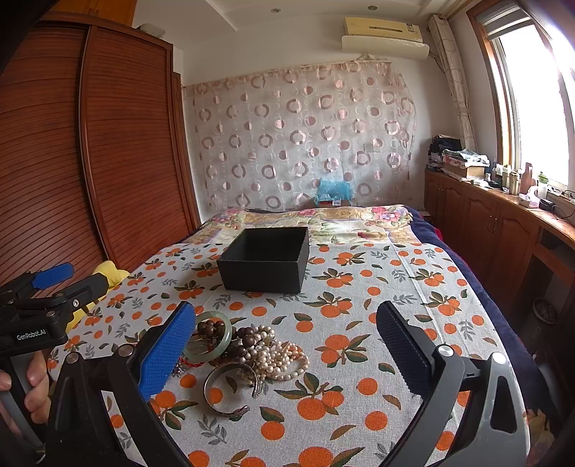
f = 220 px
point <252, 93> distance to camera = 1.82 m.
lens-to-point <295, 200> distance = 2.24 m.
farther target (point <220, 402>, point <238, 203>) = Point <238, 203>.
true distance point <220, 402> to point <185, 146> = 2.47 m.
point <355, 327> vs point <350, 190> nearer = Point <355, 327>.
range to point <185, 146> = 2.07 m.
